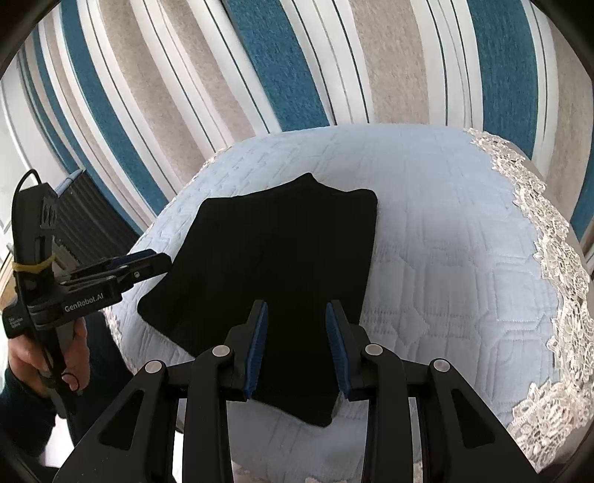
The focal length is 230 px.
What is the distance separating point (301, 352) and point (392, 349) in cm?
6.6

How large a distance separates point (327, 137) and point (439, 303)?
0.39 metres

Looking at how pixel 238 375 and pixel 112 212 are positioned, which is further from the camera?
pixel 112 212

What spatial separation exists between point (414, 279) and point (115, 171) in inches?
45.72

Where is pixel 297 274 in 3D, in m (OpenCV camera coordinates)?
(0.002, 0.023, 0.203)

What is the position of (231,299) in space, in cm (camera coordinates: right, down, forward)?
(-5.9, 4.7, 20.5)

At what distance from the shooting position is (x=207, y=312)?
0.20 meters

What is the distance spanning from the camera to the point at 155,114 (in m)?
0.54

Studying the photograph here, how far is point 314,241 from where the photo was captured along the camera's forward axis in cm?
22.1

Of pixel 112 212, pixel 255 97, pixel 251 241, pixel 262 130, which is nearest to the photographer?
pixel 251 241

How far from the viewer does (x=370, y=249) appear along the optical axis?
20.0 centimetres

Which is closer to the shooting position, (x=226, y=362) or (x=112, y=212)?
(x=226, y=362)

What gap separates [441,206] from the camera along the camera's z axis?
20.9 centimetres

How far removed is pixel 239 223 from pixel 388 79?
17.25 inches

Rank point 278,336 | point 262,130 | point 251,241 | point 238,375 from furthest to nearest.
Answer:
1. point 262,130
2. point 251,241
3. point 278,336
4. point 238,375

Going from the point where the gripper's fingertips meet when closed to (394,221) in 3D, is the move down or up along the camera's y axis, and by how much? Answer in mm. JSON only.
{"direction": "up", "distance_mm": 64}

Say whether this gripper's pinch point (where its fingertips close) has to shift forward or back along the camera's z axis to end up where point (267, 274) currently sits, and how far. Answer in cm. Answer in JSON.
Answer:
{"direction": "forward", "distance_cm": 8.3}

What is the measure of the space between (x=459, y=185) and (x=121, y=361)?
475 mm

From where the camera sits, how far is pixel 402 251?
18.9 cm

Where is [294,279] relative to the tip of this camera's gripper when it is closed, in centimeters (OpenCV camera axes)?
(-0.2, -0.9, 7.1)

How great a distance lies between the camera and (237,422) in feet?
0.44

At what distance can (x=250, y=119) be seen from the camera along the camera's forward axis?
558mm

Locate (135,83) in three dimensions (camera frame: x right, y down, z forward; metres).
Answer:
(-0.505, -0.522, 0.442)

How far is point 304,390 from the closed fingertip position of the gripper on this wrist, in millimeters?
62

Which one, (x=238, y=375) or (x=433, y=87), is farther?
(x=433, y=87)

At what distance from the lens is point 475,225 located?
179 millimetres

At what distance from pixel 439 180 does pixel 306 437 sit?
30.1 cm
